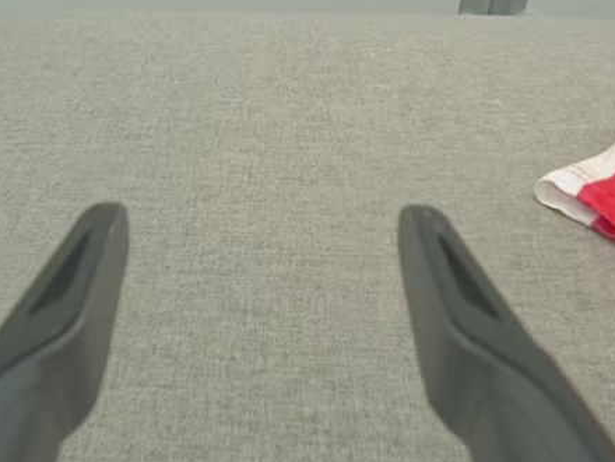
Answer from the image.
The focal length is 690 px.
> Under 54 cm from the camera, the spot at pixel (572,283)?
Yep.
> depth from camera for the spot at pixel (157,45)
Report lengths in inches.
Approximately 14.6 in.
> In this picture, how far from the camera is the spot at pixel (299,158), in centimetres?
Approximately 28.2 cm.
